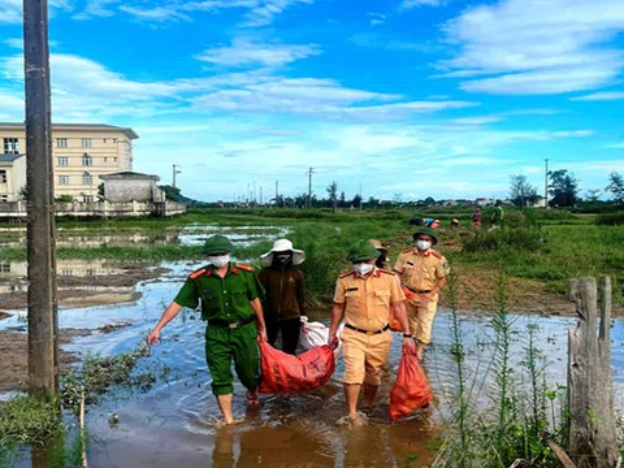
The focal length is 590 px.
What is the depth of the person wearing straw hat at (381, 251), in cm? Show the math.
Opposite edges: (377, 239), (385, 269)
Actual size ≈ 38.7 cm
Apparent size = √((385 − 377)² + (269 − 239)²) = 31 px
Distance = focal length × actual size ÷ apparent size = 590 × 38.7 ÷ 31 = 736.5 cm
